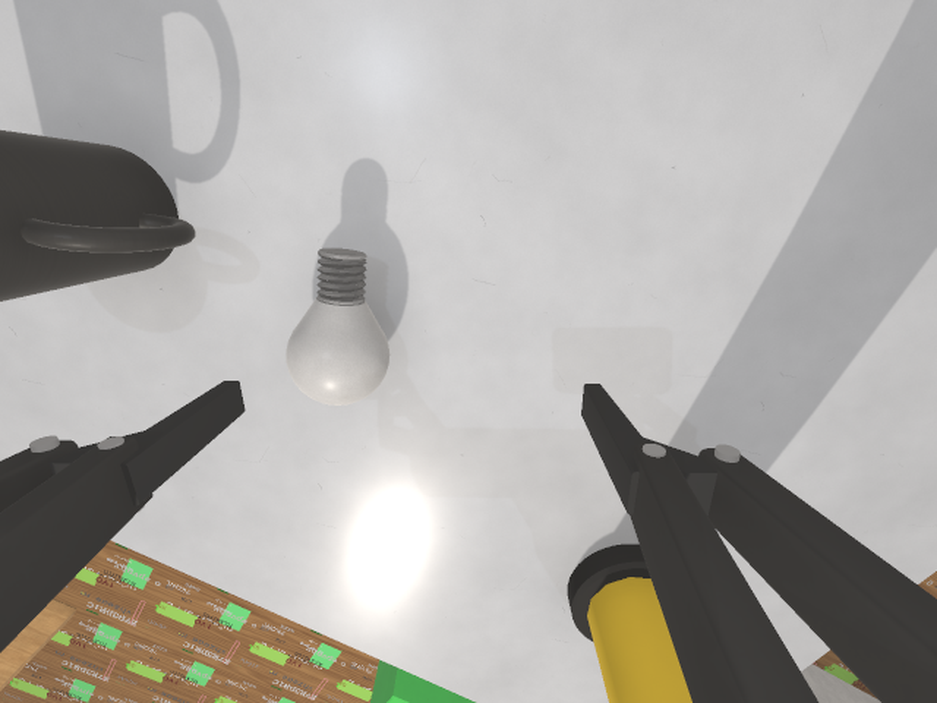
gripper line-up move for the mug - 6.1 inches to the left and 2.3 inches up
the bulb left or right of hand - Left
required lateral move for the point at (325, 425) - Left
